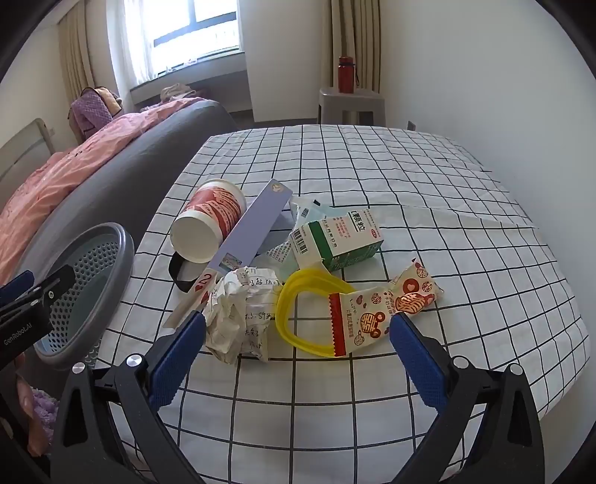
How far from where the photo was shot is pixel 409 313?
0.178 metres

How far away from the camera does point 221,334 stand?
135 millimetres

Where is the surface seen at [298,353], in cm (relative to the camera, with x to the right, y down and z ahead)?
(0.1, 8.6, 17.7)

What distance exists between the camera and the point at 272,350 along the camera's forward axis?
18.0 centimetres

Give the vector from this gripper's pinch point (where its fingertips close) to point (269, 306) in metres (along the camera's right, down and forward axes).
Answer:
(-0.022, 0.006, 0.038)

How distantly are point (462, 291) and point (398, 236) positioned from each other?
0.336 feet

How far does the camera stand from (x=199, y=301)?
164 mm

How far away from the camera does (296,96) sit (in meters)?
1.610

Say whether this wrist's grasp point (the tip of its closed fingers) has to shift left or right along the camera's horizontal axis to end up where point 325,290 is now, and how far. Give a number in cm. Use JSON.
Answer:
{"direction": "right", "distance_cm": 2.1}

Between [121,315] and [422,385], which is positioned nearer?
[422,385]

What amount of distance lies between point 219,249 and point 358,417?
7.13 inches

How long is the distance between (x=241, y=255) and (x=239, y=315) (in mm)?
68

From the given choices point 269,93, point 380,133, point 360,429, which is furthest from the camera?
point 269,93

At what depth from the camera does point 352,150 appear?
0.429 m

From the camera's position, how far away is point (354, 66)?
750mm

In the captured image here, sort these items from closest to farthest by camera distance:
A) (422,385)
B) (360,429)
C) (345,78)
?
(422,385)
(360,429)
(345,78)

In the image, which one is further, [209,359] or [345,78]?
[345,78]

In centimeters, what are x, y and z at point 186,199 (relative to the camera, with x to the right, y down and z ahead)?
(-18.4, -8.2, 33.8)

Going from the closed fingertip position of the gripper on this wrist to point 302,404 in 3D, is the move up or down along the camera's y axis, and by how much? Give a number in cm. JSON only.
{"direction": "down", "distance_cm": 8.3}

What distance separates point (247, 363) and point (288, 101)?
2.004 m

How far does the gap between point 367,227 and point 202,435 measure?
0.243 meters

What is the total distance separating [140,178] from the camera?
1.730ft

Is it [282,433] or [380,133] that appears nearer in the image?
[282,433]

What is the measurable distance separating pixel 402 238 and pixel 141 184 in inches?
26.18

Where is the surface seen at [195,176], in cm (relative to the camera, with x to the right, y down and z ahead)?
(-19.1, -13.6, 38.2)

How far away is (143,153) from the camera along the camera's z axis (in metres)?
0.542

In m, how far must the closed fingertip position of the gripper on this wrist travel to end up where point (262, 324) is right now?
0.045
